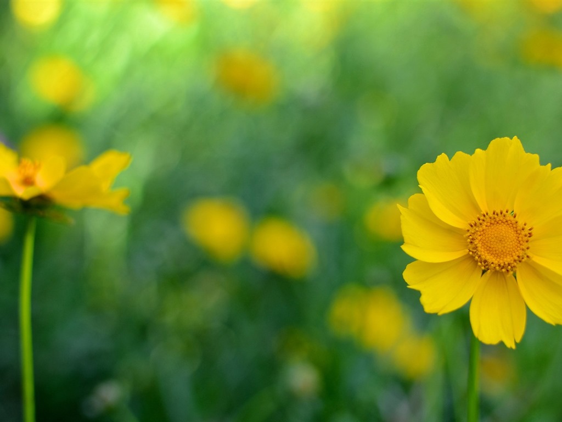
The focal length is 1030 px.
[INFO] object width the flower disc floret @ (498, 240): 1.7 centimetres.
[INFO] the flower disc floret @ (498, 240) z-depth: 27.6 centimetres.
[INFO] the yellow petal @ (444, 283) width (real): 1.3 centimetres.
